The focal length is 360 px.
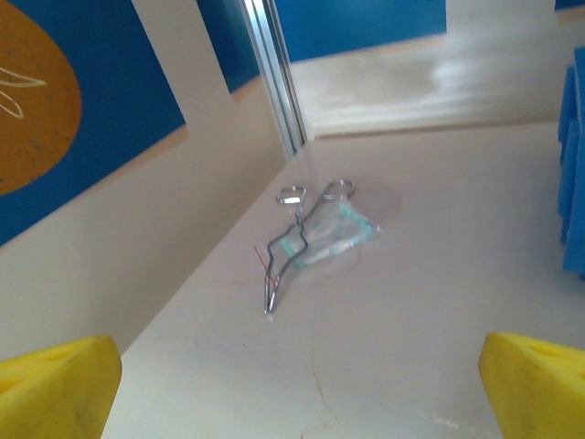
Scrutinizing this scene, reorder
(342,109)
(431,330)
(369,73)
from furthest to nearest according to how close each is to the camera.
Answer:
(342,109) > (369,73) > (431,330)

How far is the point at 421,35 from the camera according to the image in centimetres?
51.0

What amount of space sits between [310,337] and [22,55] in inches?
13.05

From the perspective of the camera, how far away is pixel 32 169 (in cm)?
30.2

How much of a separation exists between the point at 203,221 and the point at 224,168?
0.089 m

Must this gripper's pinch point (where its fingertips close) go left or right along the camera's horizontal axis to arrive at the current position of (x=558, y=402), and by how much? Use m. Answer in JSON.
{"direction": "right", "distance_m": 0.048}

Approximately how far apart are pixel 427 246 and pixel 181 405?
0.828ft

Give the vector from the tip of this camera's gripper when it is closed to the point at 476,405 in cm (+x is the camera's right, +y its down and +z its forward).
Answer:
(11.0, 7.8, 12.3)

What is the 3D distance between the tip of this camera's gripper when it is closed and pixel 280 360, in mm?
203

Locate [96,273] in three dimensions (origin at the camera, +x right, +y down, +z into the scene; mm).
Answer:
(-195, 54, 355)

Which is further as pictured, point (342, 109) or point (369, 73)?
point (342, 109)

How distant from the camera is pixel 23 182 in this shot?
0.972 ft

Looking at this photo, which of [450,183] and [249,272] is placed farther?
[450,183]

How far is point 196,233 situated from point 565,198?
395 millimetres

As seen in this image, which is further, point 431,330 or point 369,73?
point 369,73

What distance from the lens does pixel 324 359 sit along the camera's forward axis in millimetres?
271

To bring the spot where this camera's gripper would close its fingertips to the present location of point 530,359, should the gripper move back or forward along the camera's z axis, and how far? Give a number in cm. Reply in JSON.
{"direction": "back", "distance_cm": 1.9}

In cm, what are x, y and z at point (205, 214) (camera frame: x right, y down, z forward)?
(-11.9, -0.6, 48.9)

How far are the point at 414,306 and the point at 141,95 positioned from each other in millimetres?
354

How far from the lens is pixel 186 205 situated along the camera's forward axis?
459 millimetres

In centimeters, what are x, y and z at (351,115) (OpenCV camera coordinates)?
(10.1, -17.9, 62.4)

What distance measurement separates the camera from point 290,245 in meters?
0.390

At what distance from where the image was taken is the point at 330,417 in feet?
0.768

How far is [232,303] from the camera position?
35.1 centimetres

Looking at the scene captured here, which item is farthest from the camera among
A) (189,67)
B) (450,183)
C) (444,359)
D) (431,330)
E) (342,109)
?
(342,109)

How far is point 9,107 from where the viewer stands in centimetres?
28.6
